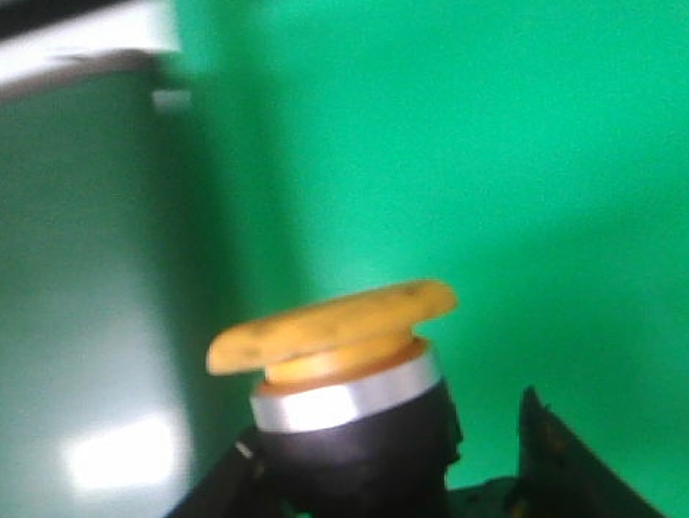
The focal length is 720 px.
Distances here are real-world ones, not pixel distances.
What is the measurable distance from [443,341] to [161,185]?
0.103 metres

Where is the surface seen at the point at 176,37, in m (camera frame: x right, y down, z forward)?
(-0.050, -0.066, 0.223)

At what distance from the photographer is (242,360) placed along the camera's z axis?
94 mm

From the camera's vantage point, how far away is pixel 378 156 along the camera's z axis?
246 millimetres

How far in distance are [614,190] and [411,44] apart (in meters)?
0.084

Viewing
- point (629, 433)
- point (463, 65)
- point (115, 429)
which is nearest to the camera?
point (115, 429)

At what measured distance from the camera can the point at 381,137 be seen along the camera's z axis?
0.246m

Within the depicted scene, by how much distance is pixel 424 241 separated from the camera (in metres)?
0.241

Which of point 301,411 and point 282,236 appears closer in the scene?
point 301,411

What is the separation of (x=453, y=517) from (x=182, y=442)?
100 millimetres

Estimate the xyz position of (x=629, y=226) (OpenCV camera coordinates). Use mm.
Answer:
(92, -10, 230)

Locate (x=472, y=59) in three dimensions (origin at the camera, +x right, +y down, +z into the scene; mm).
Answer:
(43, -67, 244)

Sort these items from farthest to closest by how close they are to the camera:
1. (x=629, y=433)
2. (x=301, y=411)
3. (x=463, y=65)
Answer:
(x=463, y=65) > (x=629, y=433) > (x=301, y=411)

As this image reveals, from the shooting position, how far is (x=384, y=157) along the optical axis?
0.246 meters

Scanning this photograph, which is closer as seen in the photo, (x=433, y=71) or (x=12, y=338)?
(x=12, y=338)

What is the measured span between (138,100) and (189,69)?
37mm

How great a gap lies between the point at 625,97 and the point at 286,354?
18.5cm

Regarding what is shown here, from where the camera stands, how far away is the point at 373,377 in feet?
0.296

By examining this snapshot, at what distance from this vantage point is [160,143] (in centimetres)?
19.2

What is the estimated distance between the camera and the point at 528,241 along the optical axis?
23.5 centimetres

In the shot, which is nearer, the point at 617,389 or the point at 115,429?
the point at 115,429

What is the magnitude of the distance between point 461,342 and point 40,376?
12.4cm

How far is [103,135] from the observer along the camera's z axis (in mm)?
185
